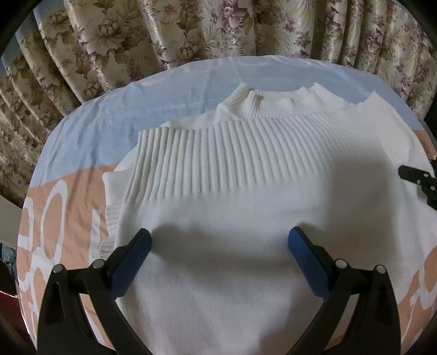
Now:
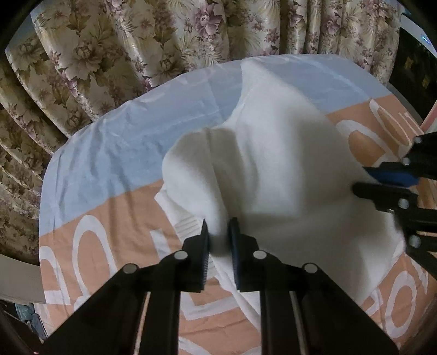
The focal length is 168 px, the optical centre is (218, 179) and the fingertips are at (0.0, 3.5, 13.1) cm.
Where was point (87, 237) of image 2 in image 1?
[56, 198]
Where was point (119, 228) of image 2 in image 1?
[75, 197]
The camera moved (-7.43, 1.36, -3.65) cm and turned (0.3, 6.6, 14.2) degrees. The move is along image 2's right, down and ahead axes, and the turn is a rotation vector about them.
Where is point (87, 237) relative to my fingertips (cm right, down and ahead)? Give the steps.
In image 1: (56, 198)
Lens distortion: too large to triangulate
Depth ≈ 17.8 cm
Right of the camera ≈ -19.0 cm
Down from the camera ≈ 8.4 cm
Offset = (right, down, depth) − fingertips = (-19.0, 8.4, 17.8) − (0.0, 3.5, 13.1) = (-19.0, 4.9, 4.7) cm
Is that point where the fingertips would close? no
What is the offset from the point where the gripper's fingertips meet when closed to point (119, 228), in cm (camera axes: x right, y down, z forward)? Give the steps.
In image 1: (75, 197)
Lens distortion: too large to triangulate
Depth ≈ 18.1 cm
Right of the camera ≈ -12.6 cm
Down from the camera ≈ 6.2 cm
Offset = (right, down, depth) − fingertips = (-12.6, 6.2, 18.1) − (0.0, 3.5, 13.1) = (-12.6, 2.7, 5.0) cm
Is that point where the fingertips would close? no
